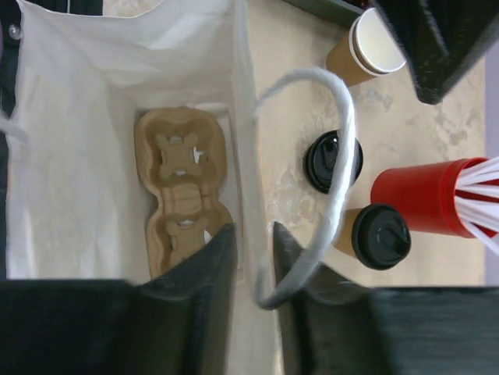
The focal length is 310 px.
The forward distance from the fingertips along the approach axis to the red straw cup at column 419, row 191 is 7 inches.
The distance separating the black lid at column 380, row 230 from the fingertips is 12 inches.
The off-center distance of the red straw cup at column 419, row 191 from the gripper centerline is 9 inches to the right.
